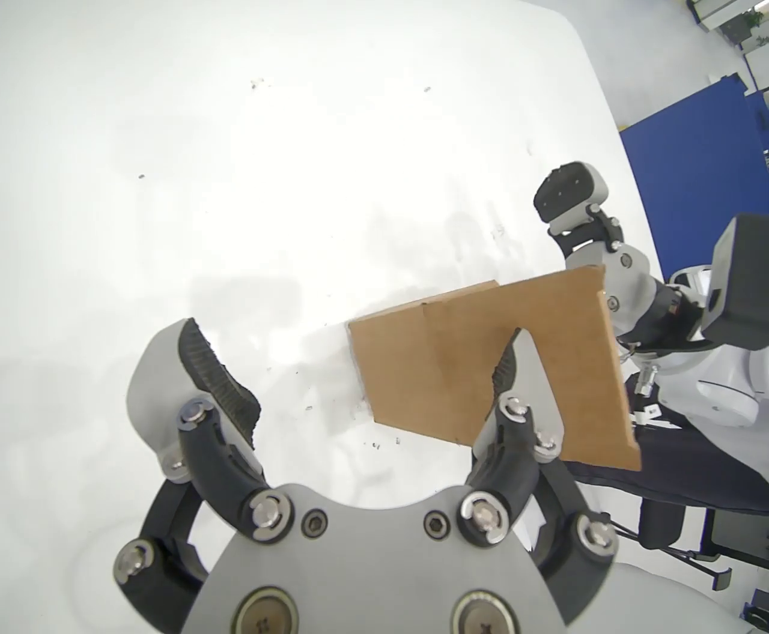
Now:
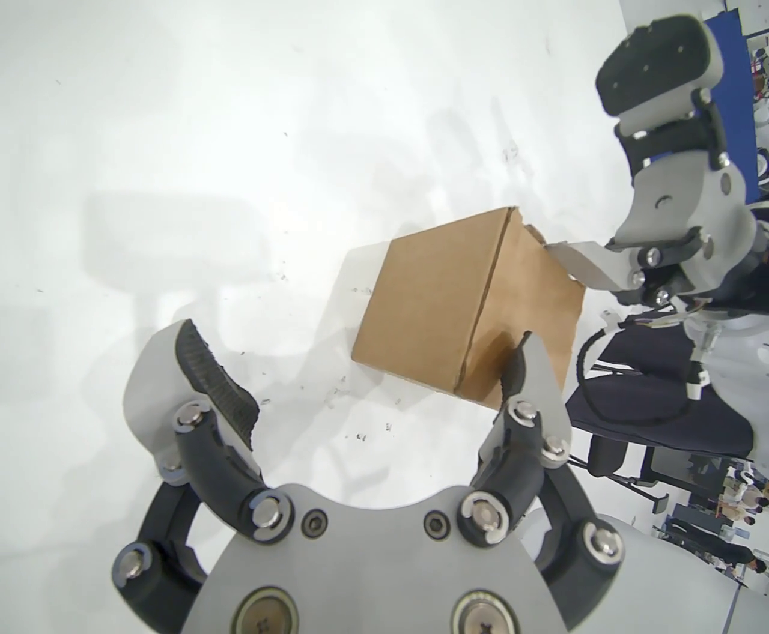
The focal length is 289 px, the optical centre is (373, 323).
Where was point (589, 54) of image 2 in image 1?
[573, 147]
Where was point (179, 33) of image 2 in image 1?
[276, 184]
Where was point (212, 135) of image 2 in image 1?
[292, 241]
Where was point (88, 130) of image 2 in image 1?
[226, 240]
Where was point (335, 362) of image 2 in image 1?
[361, 385]
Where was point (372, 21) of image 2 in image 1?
[390, 161]
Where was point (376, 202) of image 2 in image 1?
[392, 275]
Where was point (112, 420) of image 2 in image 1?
hidden
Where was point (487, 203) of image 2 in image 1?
[485, 273]
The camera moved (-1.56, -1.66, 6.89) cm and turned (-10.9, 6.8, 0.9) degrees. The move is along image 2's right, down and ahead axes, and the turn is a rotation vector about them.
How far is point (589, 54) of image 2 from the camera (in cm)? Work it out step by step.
In image 1: (573, 147)
Lens distortion: too large to triangulate
Estimated depth ≈ 30.8 cm
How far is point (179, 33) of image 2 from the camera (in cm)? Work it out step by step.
In image 1: (276, 184)
Lens distortion: too large to triangulate
Estimated depth ≈ 11.2 cm
